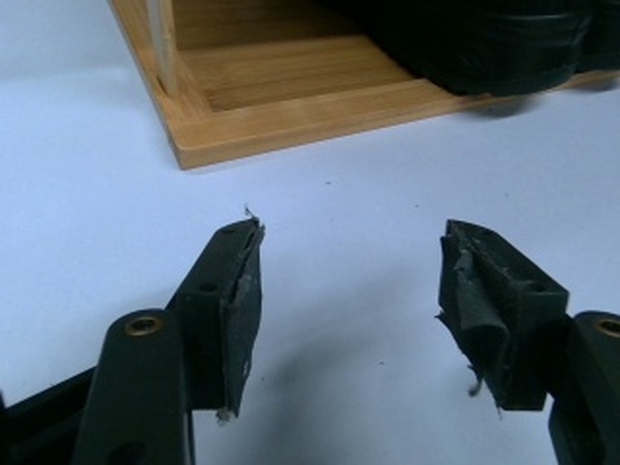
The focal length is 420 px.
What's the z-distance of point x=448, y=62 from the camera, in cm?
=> 19.4 centimeters
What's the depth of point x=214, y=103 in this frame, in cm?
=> 18.7 centimeters
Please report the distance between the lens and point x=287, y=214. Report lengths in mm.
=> 158 millimeters
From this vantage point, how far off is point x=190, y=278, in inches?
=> 3.0 inches
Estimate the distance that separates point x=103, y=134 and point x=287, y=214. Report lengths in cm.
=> 8.4 centimeters
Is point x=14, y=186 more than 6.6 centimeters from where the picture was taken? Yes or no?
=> yes
